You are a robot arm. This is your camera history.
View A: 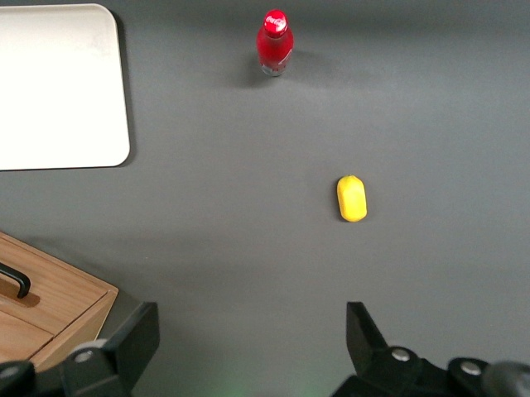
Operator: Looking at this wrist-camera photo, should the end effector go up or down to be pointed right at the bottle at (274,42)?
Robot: Up
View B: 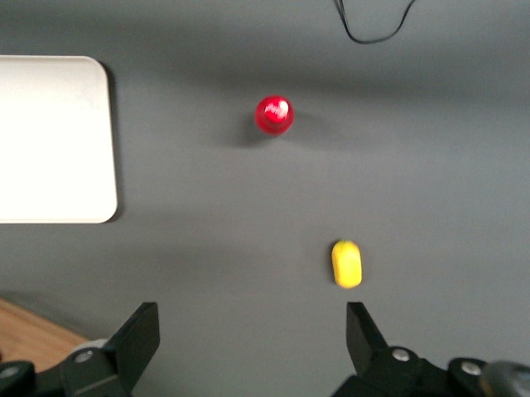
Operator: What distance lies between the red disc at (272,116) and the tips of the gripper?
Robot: 25.2 cm
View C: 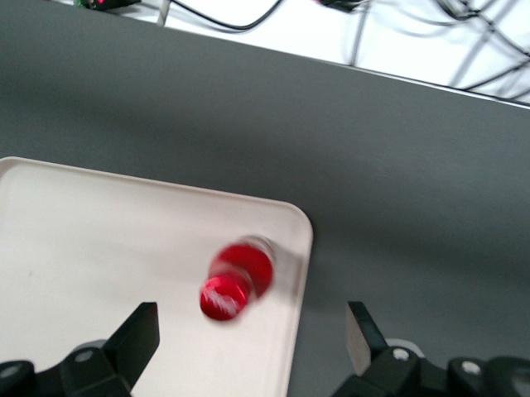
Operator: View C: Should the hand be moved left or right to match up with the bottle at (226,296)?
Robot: Left
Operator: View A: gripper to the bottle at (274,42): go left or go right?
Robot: Right
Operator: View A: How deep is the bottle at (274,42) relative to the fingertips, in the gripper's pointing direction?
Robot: 27.2 cm
